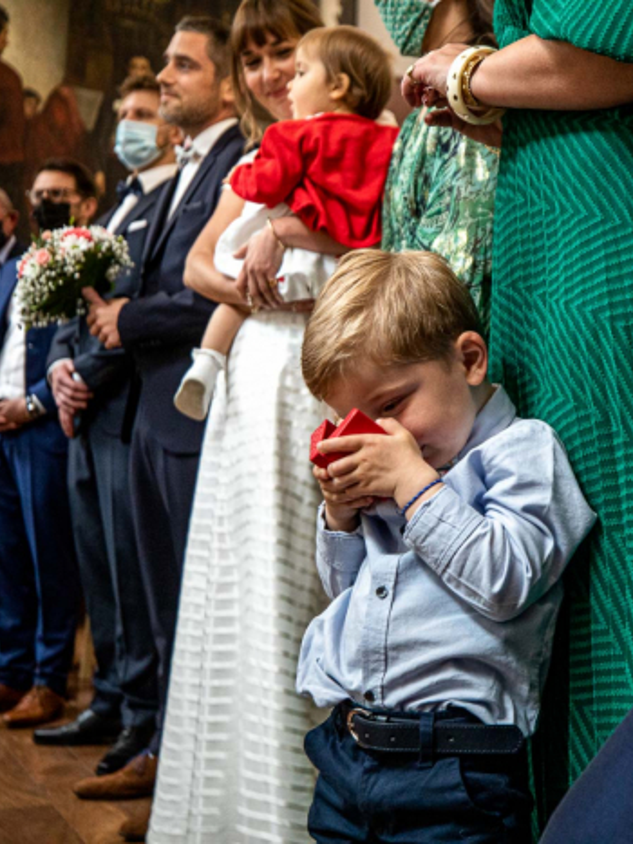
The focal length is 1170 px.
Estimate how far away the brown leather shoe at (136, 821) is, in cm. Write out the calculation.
Edges: (141, 799), (130, 843)
Real span parallel to the image plane ≈ 12.4 cm
Apparent span = √((141 - 130)² + (843 - 799)²) = 45 px
Depth = focal length × real span / apparent span = 1170 × 12.4 / 45 = 322.4 cm
